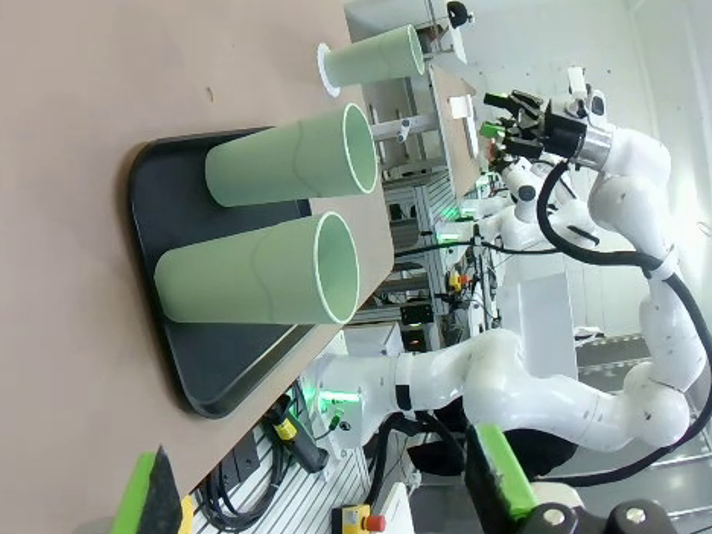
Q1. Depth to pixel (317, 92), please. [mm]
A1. 890 millimetres

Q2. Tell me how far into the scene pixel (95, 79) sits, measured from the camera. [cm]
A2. 39.2 centimetres

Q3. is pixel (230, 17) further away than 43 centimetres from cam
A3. yes

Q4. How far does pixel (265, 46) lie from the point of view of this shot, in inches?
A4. 28.0 inches

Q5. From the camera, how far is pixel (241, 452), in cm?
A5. 75.6 centimetres

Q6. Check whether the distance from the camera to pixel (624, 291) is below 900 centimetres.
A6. yes

